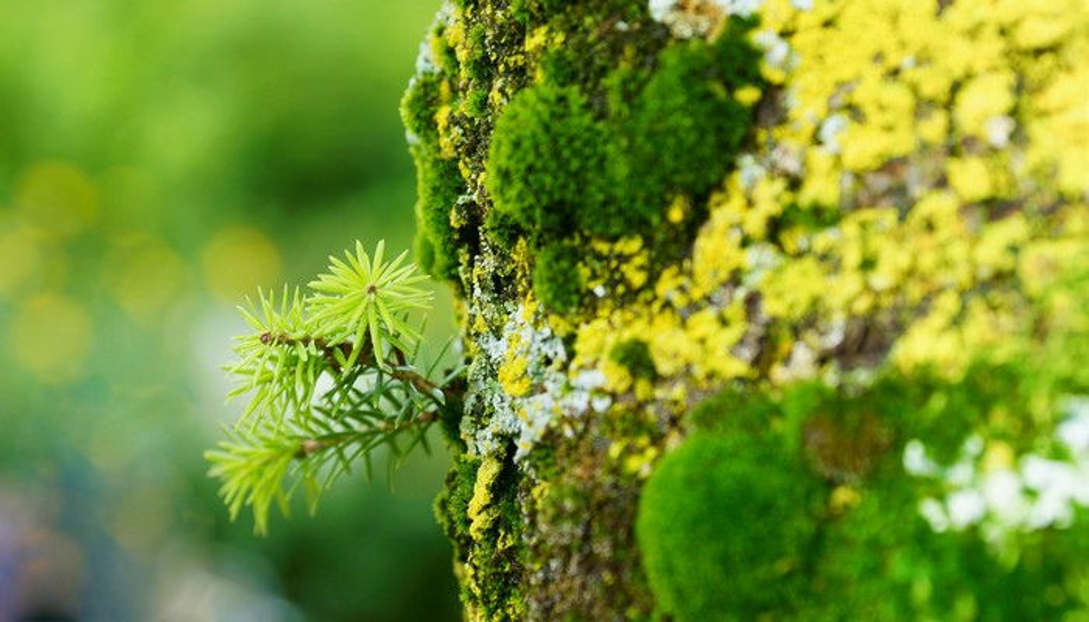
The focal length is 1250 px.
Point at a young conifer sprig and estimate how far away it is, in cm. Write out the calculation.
Position in the image: (327, 383)
Opposite edges: (234, 517), (411, 265)
Apparent size = sqrt((411 - 234)^2 + (517 - 265)^2) = 308 px
Real size ≈ 6.0 cm
Depth = focal length * real size / apparent size = 1250 * 6.0 / 308 = 24.4 cm
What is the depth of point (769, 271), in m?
0.19
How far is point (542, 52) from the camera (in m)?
0.21
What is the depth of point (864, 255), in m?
0.18
